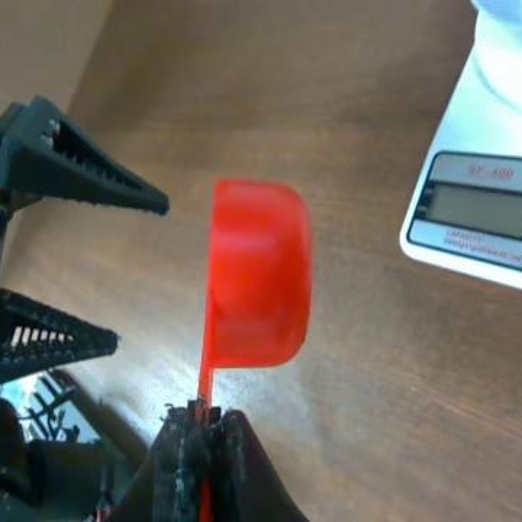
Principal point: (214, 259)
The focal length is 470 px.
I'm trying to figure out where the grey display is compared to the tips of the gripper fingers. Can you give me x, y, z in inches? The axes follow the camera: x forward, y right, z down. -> (5.8, 5.7, -2.4)
